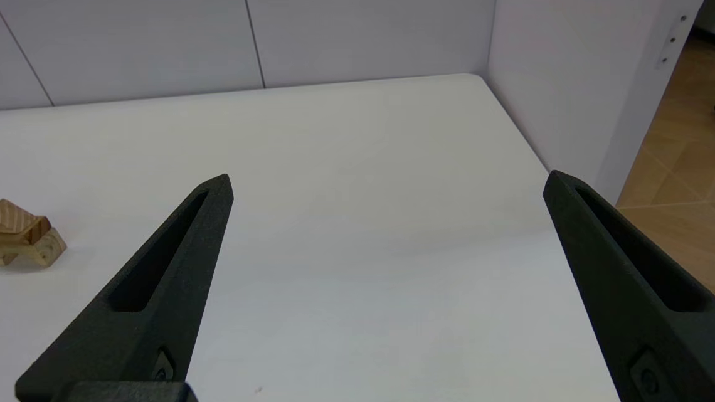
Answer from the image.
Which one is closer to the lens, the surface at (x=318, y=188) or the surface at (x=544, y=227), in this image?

the surface at (x=544, y=227)

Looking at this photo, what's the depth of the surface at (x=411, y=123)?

560 mm

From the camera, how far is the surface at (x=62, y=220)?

442 mm

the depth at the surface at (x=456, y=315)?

312 mm

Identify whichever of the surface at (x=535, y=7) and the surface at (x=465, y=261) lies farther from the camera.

the surface at (x=535, y=7)

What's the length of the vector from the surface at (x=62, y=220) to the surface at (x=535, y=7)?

597 mm

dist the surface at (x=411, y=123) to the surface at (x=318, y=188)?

183 mm

